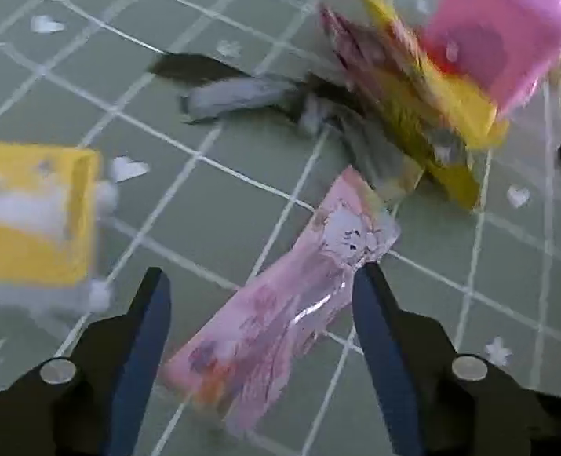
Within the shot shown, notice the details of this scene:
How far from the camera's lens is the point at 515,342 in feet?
0.676

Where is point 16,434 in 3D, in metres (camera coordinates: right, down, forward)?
(-0.039, 0.033, 0.061)

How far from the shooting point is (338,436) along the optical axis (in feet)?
0.547

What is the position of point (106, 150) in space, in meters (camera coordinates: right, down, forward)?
(-0.076, -0.033, 0.200)

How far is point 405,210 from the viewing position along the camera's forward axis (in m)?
0.228

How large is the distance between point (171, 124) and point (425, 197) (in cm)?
12.9

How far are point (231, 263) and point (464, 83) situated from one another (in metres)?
0.175

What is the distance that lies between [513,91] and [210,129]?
0.572 ft

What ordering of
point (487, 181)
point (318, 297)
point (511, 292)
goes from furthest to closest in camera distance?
point (487, 181) → point (511, 292) → point (318, 297)

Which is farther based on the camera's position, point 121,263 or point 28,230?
point 121,263

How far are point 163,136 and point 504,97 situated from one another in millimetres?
193

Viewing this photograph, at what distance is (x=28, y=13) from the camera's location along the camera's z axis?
23.0 centimetres

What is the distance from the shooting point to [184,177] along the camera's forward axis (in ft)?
0.672

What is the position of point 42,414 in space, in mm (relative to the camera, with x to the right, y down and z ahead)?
(-37, 31, 67)

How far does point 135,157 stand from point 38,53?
8.6 centimetres

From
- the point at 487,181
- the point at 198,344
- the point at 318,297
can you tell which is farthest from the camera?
the point at 487,181

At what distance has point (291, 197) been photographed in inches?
8.43

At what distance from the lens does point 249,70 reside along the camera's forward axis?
0.815 feet

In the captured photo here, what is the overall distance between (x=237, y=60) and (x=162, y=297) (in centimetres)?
17.2

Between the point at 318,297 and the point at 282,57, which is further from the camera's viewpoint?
the point at 282,57

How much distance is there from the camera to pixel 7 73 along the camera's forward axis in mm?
206

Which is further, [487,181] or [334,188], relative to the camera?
[487,181]

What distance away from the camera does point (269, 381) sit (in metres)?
0.171
